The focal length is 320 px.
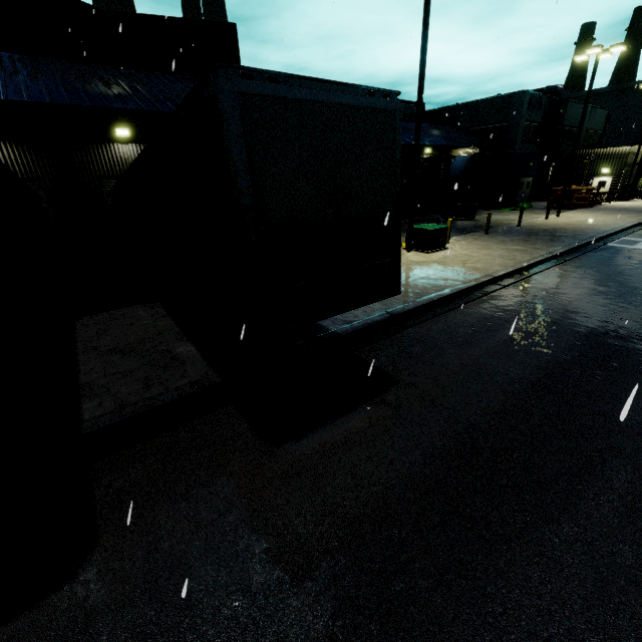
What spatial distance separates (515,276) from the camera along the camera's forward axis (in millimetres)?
11625

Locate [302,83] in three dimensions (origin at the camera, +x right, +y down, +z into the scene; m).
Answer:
(-0.21, -2.67, 3.61)

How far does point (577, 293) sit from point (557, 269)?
9.69 ft

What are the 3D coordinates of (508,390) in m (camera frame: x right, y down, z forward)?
(3.35, 1.25, 5.75)

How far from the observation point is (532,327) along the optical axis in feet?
26.2

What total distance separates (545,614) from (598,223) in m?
25.3

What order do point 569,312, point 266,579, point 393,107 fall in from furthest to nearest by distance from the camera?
point 569,312 > point 393,107 > point 266,579

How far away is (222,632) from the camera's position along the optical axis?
9.23ft

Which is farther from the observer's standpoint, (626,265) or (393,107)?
(626,265)

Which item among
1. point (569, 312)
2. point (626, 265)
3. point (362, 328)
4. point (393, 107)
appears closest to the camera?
point (393, 107)

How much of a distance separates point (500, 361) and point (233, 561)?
5899 mm

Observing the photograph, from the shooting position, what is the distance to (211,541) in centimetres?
353

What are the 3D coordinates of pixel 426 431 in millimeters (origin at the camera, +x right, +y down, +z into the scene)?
(1616, 1693, 4902)

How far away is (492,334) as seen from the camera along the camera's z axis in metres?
7.73

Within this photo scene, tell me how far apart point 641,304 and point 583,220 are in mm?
16907

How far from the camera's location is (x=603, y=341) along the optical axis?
7.23 m

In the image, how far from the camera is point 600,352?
22.3 ft

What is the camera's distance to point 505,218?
2530 centimetres

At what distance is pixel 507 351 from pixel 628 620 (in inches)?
190

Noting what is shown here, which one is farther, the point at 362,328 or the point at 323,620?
the point at 362,328

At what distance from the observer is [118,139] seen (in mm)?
14688

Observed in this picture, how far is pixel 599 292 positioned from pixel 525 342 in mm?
5085

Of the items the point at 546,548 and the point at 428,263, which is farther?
the point at 428,263
